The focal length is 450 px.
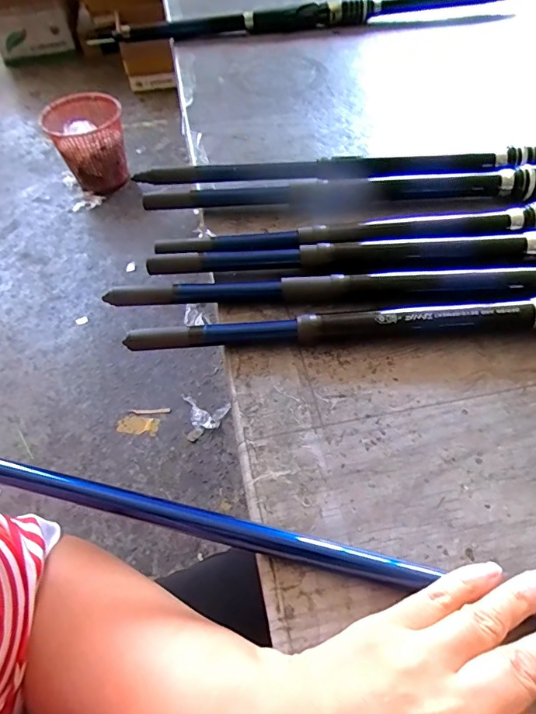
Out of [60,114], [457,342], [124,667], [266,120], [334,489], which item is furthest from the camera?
[60,114]

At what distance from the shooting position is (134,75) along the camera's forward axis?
2.156 metres

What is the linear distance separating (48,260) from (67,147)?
374 millimetres

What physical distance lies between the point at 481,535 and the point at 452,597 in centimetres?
5.4

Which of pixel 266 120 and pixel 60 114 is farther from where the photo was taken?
pixel 60 114

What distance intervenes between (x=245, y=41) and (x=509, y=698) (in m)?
0.730

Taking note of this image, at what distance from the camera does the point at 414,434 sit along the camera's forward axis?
277 millimetres

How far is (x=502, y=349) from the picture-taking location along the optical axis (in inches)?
12.24

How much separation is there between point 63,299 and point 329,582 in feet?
4.282

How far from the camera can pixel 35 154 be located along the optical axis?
5.833ft

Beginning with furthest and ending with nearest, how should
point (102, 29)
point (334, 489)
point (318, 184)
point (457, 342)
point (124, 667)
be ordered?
1. point (102, 29)
2. point (318, 184)
3. point (457, 342)
4. point (334, 489)
5. point (124, 667)

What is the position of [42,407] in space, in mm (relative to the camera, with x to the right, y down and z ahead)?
(-569, 128, 1138)

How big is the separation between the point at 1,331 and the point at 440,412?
1262 millimetres

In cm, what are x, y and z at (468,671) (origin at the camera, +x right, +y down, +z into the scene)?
(7.7, 12.1, 17.3)

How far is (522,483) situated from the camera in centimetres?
25.8

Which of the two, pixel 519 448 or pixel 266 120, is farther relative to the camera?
pixel 266 120

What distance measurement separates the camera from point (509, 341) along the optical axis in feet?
1.030

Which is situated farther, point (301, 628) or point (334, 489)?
point (334, 489)

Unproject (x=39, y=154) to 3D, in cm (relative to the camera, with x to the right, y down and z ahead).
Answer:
(-89.9, -79.9, 177.4)

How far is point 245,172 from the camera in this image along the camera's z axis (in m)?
0.406

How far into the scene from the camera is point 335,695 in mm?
172

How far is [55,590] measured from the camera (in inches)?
10.40

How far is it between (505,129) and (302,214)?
0.275m
